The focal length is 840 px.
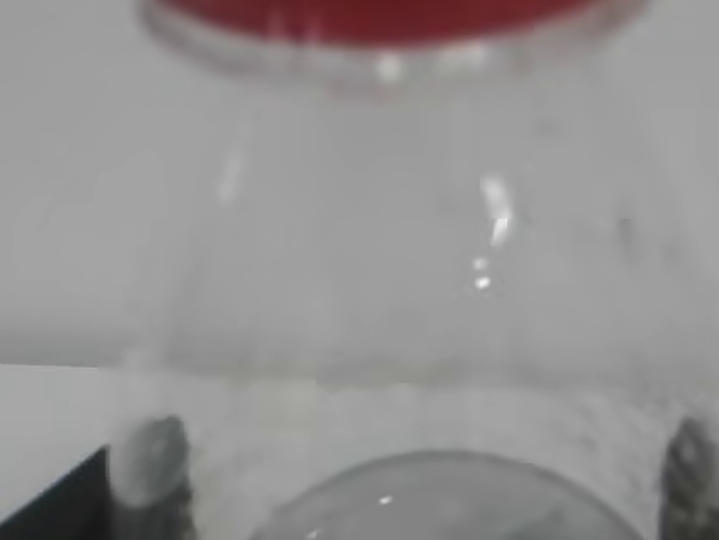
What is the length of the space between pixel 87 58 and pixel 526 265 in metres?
0.16

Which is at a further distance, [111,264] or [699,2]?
[111,264]

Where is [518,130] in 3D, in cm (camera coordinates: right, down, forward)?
(5.4, -4.8, 28.3)

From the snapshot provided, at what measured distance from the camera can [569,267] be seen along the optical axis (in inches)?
11.44

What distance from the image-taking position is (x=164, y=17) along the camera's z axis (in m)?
0.28

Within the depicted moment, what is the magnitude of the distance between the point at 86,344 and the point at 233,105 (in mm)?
136

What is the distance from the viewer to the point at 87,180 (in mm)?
316

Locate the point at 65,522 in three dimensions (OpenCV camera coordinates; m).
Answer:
(-0.029, 0.025, 0.088)

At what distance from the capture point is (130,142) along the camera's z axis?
0.30 metres

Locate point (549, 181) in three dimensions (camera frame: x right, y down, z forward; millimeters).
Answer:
(66, -31, 286)

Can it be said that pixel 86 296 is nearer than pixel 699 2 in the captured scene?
No

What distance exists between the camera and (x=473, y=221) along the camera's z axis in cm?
29.1

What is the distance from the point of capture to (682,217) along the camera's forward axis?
0.941ft

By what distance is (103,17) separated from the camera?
0.907 feet

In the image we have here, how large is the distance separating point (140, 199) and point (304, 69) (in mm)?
80

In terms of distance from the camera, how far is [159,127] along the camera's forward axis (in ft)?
0.98

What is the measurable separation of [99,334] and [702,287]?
0.24 metres

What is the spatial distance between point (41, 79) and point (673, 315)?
235mm

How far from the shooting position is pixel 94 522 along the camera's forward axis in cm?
8.9

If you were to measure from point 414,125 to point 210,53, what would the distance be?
7.2 centimetres
